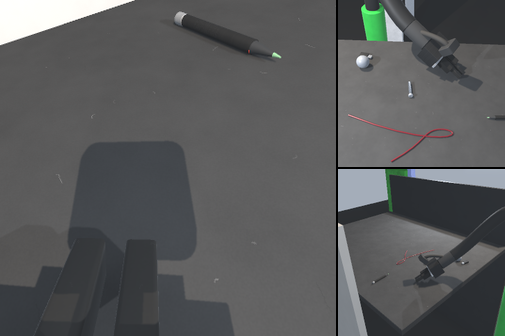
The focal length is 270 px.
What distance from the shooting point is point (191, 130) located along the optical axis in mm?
137

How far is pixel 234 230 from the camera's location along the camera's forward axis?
103mm

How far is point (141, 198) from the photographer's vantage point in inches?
4.44

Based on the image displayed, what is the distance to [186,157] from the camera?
0.126 metres

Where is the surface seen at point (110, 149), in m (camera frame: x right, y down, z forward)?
(-0.029, -0.010, 0.131)

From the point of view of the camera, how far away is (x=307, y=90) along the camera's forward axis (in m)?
0.153

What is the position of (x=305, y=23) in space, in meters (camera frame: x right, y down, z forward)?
(0.104, -0.110, 0.204)

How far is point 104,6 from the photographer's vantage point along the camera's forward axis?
1.223 feet

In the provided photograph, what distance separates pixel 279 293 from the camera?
89 millimetres

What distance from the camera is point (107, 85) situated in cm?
16.8

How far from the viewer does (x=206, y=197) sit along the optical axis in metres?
0.112
